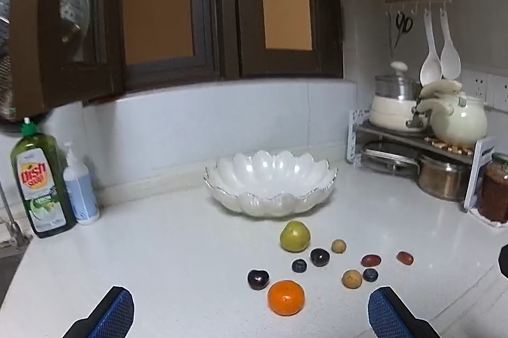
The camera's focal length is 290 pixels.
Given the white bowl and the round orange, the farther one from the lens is the white bowl.
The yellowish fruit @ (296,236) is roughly 0.046 metres across.
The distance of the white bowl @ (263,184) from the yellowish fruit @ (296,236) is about 0.276 metres.
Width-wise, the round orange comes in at 0.044 metres.
